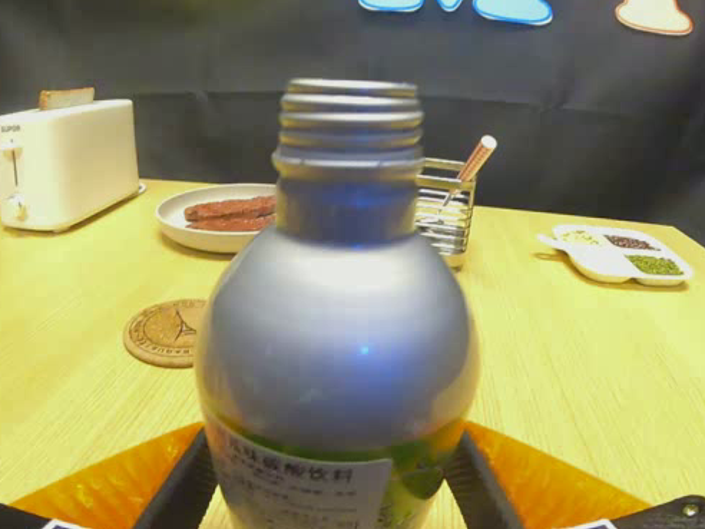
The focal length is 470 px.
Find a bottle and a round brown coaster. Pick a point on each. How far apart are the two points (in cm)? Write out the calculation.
Bottle: pixel (338, 361), depth: about 8.0 cm
Round brown coaster: pixel (159, 333), depth: about 32.3 cm
Offset across the image: about 13.8 cm
Depth offset = 32.3 - 8.0 = 24.3 cm
Total distance = sqrt(offset across the image^2 + depth offset^2) = sqrt(13.8^2 + 24.3^2) = 27.9 cm
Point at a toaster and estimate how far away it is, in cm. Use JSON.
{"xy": [65, 151], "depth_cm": 52.2}
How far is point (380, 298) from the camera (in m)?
0.085
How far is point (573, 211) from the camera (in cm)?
75.2
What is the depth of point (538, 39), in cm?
67.0
